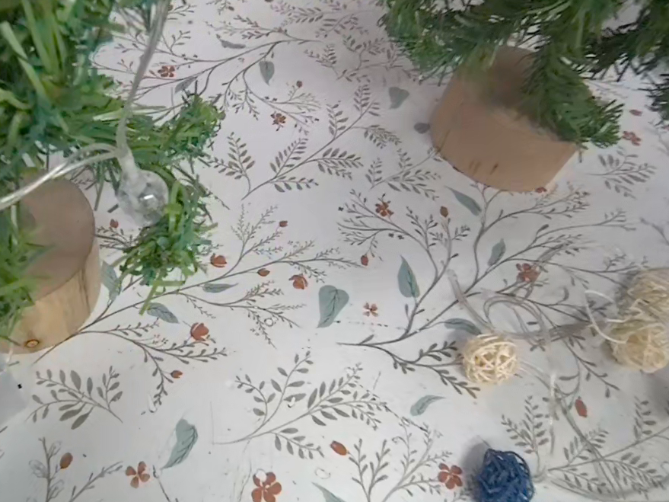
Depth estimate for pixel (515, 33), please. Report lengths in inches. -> 14.9
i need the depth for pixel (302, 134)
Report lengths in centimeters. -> 42.3
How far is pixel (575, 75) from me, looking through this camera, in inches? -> 15.6
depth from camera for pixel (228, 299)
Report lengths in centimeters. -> 31.8
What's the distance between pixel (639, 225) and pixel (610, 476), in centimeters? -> 20.0
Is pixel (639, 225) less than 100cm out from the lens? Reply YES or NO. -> YES.
